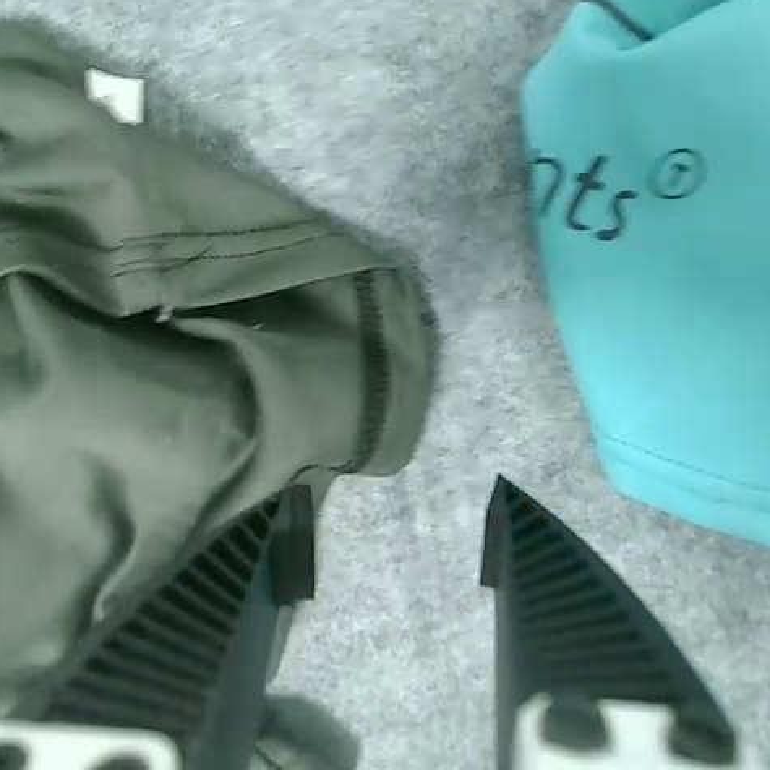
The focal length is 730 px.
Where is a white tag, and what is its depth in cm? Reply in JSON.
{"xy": [117, 93], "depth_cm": 20.3}
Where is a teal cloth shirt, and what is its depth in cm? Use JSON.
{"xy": [701, 122], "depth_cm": 15.6}
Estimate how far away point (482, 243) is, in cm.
19.9
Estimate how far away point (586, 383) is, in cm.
18.3
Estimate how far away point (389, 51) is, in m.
0.196
